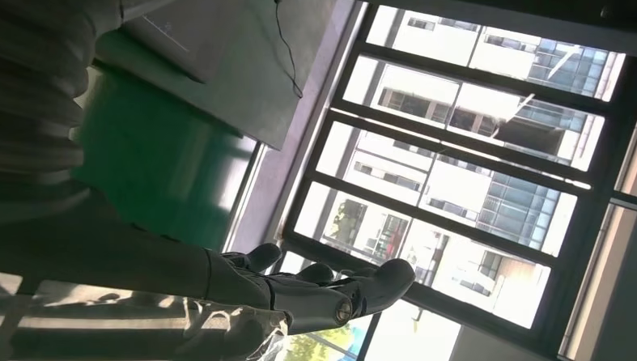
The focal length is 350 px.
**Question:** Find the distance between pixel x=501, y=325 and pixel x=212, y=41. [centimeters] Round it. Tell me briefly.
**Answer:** Somewhere around 252 cm.

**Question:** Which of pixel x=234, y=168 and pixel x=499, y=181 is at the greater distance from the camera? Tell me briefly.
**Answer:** Pixel x=499, y=181 is further away.

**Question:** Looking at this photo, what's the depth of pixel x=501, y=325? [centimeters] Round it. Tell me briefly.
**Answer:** 225 cm, roughly.

